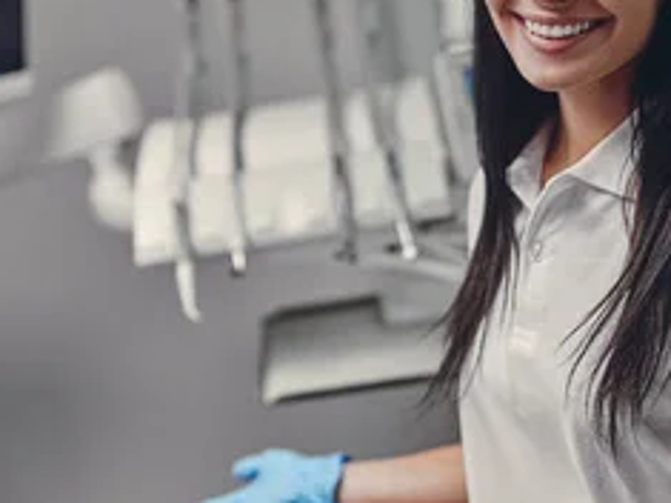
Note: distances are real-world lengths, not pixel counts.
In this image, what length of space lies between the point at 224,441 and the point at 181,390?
119 millimetres

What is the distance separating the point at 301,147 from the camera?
1.84 m

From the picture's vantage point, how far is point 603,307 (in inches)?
44.4

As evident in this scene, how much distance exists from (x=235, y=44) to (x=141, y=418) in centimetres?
80

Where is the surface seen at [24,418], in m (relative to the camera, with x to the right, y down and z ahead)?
(-0.56, 0.30, 2.53)

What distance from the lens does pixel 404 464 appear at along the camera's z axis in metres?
1.44

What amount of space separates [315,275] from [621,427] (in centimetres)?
125

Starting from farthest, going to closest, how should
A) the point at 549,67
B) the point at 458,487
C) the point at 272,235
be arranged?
the point at 272,235
the point at 458,487
the point at 549,67

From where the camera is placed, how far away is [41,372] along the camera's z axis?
2.51 metres

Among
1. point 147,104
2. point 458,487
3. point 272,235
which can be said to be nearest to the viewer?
point 458,487

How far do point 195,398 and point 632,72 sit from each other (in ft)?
4.83

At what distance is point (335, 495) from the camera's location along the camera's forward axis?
57.6 inches

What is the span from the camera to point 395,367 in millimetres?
1911

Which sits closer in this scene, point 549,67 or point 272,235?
point 549,67

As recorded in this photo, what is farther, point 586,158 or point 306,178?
point 306,178

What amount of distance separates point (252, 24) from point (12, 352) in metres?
0.73

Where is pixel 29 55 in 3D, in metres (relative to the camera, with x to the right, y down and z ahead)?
(-0.47, -0.30, 2.18)

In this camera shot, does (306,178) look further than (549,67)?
Yes

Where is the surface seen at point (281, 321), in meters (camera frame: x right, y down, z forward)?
(-0.09, 0.11, 2.24)

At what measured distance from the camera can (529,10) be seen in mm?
1102

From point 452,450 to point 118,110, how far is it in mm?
768

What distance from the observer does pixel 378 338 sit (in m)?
2.05

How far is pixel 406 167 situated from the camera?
70.4 inches
